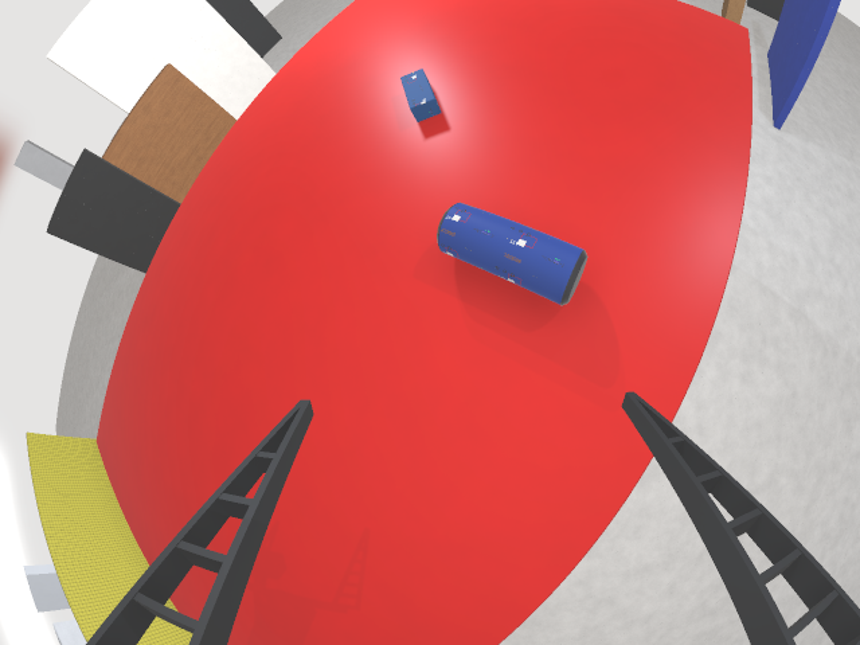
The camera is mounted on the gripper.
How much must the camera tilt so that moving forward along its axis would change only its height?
24°
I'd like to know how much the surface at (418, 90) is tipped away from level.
0°
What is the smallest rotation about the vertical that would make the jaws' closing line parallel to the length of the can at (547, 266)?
31°
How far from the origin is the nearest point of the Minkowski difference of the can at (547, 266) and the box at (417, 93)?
18.4 centimetres
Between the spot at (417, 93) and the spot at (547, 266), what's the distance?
31.6 centimetres
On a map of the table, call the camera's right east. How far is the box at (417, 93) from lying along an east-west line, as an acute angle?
78°
